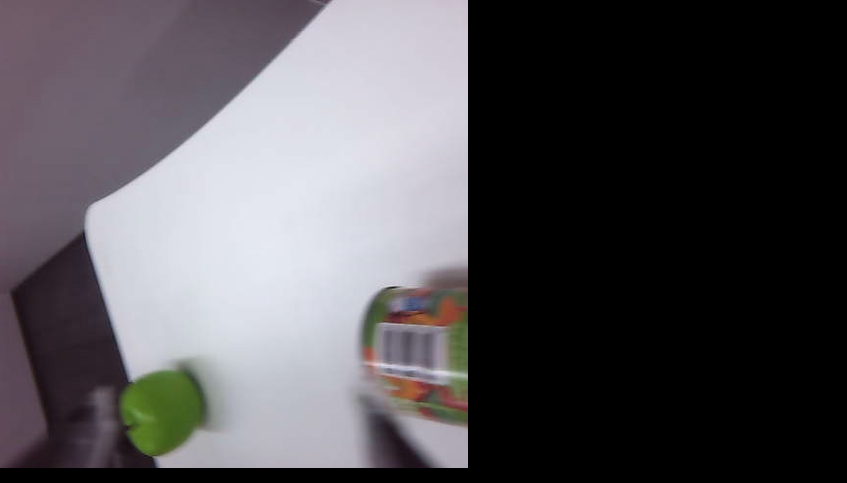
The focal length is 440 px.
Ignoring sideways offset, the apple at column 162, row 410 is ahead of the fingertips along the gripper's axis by 20.9 centimeters.
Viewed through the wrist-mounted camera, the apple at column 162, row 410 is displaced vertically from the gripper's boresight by 28.6 centimeters down.
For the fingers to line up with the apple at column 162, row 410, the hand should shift 9.3 centimeters left.
